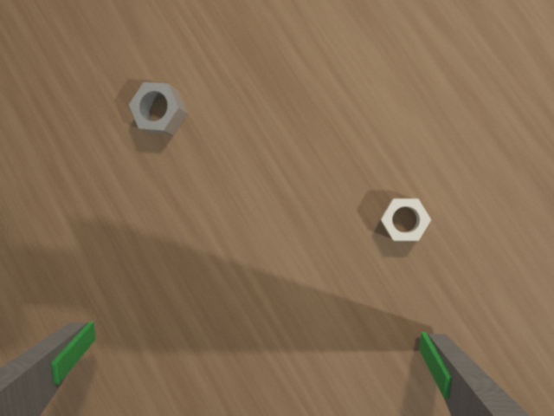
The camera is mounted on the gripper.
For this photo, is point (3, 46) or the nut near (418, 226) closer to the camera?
nut near (418, 226)
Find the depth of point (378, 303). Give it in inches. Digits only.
5.4
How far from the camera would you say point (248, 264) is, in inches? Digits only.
5.7
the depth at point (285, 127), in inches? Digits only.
5.7
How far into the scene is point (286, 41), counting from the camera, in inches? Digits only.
5.7
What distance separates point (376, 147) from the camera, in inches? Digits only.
5.5
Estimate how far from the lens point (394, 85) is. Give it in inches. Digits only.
5.4
